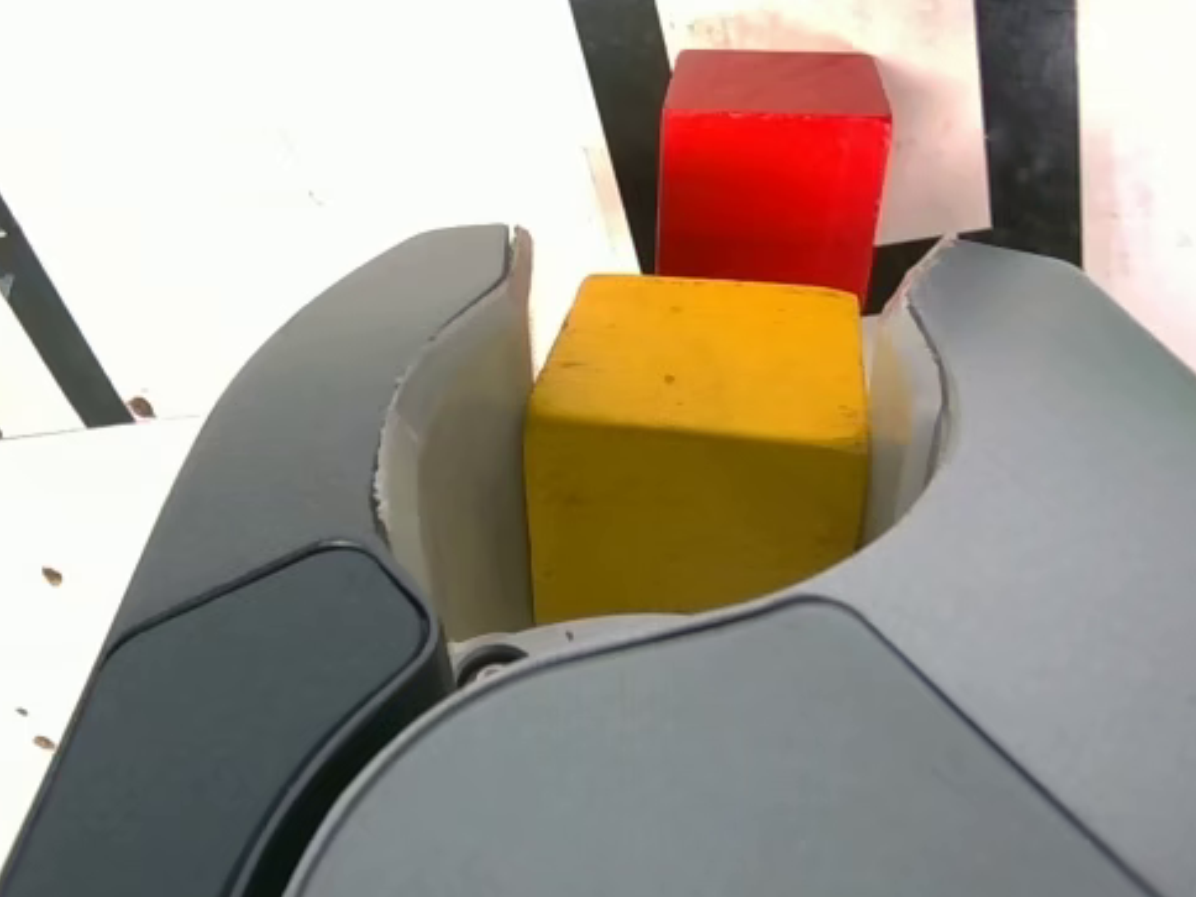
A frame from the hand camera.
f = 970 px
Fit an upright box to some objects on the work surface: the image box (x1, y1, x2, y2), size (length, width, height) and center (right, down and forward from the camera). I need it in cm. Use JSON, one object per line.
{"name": "red cube", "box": [657, 49, 892, 304], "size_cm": [3.9, 3.4, 4.4], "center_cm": [3.4, -5.9, 18.9]}

